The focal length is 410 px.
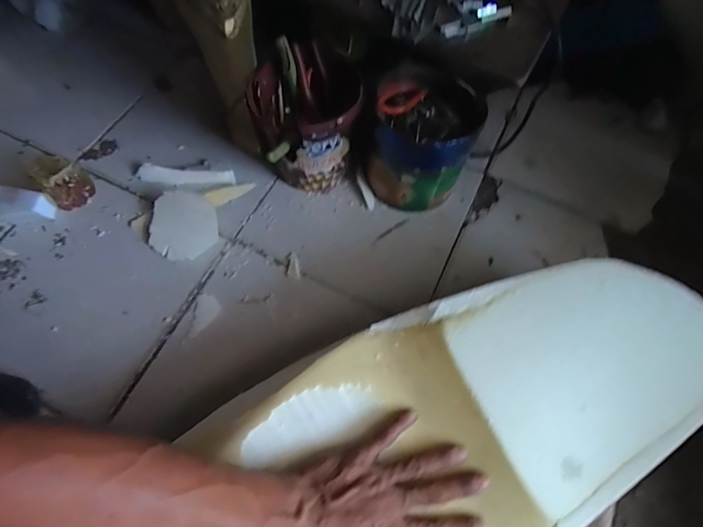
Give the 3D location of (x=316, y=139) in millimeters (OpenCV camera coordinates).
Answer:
(-46, -163, 537)

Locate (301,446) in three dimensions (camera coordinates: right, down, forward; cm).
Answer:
(-4.8, 17.6, 39.1)

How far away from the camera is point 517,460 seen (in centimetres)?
38.4

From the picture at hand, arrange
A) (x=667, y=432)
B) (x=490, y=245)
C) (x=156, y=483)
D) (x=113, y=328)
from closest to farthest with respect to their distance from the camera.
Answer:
(x=156, y=483) → (x=667, y=432) → (x=113, y=328) → (x=490, y=245)

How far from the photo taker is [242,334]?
551 mm

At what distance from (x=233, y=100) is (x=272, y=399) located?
0.429 m

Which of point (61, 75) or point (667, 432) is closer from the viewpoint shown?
point (667, 432)

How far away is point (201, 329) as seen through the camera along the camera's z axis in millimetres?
549

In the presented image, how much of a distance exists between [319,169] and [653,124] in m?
0.598

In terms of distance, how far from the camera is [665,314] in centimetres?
43.5

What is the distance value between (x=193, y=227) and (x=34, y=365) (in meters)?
0.259

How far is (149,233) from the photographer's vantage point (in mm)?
589

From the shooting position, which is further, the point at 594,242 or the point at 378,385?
the point at 594,242

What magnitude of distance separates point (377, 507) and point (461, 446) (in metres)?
0.097

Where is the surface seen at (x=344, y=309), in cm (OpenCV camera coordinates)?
(-0.9, 6.5, 57.2)

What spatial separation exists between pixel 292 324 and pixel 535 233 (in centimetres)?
39.6

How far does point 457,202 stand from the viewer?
654 mm

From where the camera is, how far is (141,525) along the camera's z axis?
0.818ft

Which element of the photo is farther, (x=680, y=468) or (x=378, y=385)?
(x=680, y=468)

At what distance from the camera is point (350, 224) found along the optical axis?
24.67 inches

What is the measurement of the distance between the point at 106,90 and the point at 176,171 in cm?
23.5

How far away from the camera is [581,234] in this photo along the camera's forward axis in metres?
0.636

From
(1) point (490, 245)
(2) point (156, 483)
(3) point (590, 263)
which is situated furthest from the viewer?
(1) point (490, 245)
